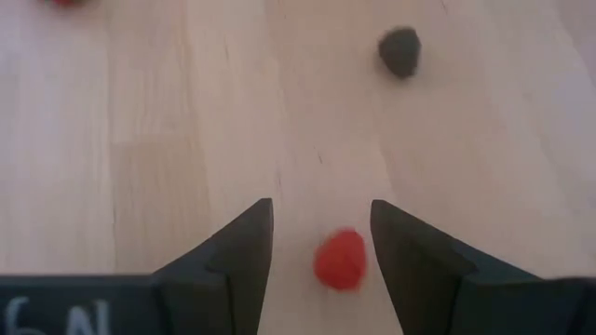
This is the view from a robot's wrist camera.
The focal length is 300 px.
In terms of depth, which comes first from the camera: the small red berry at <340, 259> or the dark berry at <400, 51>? Should be the small red berry.
